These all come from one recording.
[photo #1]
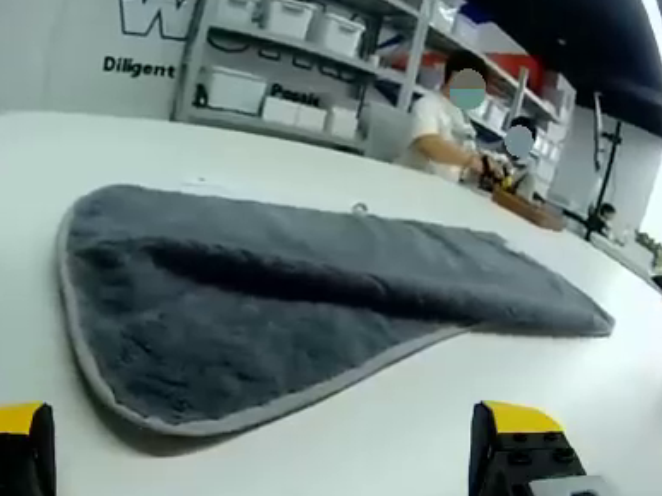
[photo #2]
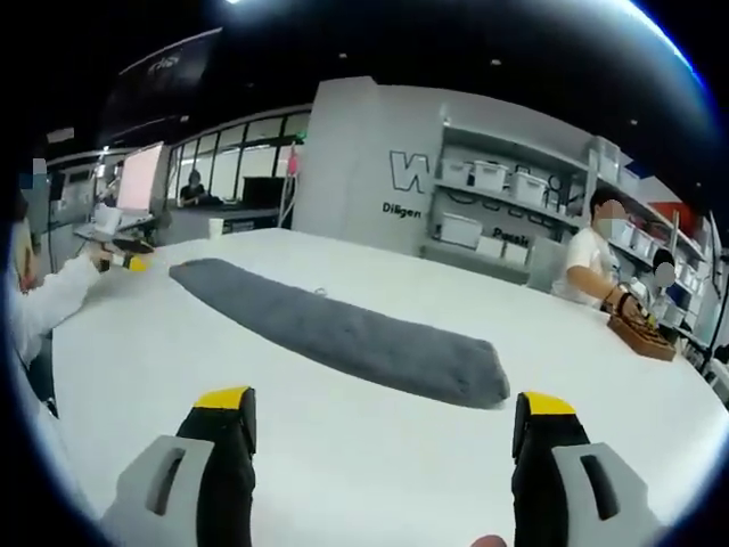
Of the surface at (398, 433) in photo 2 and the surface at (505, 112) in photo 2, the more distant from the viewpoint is the surface at (505, 112) in photo 2.
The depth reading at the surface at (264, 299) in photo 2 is seventeen inches.
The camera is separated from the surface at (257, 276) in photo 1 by nine inches.
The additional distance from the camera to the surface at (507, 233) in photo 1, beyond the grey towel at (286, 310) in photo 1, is twenty-three inches.
